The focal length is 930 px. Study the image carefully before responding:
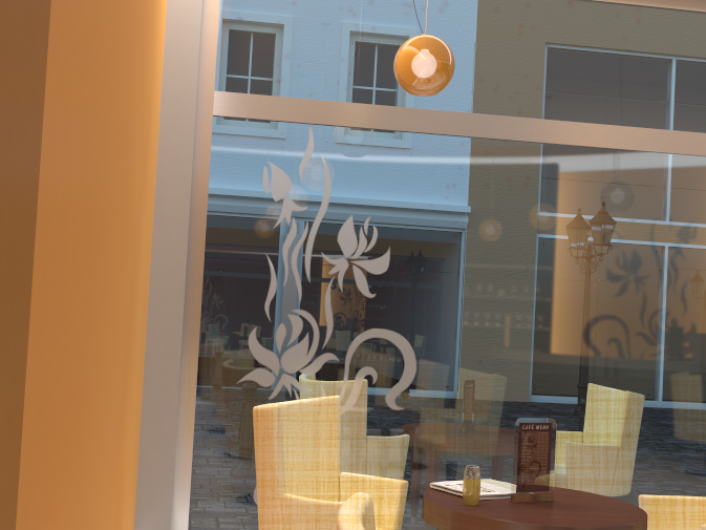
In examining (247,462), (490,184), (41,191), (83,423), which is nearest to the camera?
(41,191)

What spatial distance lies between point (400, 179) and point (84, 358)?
377 cm

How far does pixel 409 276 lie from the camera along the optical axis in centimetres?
552

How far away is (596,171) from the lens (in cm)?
577

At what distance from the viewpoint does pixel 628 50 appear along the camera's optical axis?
19.2 feet

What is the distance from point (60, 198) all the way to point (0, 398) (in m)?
0.47

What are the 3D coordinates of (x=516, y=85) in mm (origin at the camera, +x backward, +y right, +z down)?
(-5702, 987, -1084)

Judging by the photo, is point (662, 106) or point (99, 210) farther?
point (662, 106)

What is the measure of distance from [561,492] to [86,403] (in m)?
2.57

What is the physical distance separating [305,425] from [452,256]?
1.81m

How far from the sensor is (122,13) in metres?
2.36

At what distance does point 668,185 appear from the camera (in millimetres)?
5847

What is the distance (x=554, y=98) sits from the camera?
5.74m

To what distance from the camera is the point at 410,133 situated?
18.3 ft

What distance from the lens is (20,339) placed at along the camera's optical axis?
1.15m

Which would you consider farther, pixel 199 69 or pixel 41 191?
pixel 199 69

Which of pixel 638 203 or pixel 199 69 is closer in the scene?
pixel 199 69

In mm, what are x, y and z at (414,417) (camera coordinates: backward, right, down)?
(-5486, 363, 896)

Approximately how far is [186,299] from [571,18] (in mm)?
2892

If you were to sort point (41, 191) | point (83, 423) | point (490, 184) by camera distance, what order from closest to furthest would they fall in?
point (41, 191) → point (83, 423) → point (490, 184)

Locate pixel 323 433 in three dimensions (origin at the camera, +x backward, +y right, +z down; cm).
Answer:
(-419, -13, 76)

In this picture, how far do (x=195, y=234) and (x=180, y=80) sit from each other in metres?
0.88

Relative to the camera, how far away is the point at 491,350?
18.3 ft
